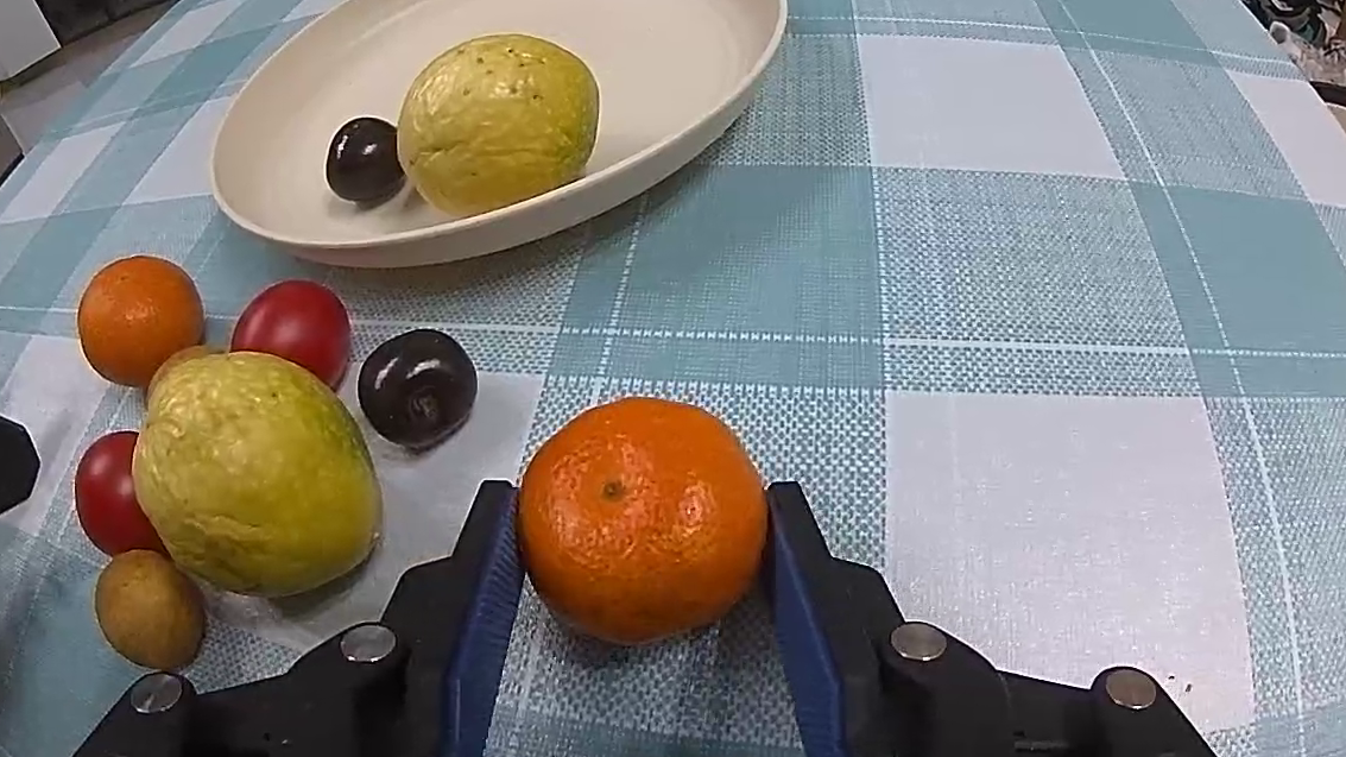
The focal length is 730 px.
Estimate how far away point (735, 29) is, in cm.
22.5
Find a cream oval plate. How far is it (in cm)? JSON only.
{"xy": [677, 6], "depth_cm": 24.9}
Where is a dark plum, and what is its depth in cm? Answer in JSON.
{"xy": [365, 157], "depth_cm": 19.7}
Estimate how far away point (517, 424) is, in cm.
15.6
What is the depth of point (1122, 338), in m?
0.141
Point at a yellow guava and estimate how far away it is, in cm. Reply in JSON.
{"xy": [501, 125], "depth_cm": 16.0}
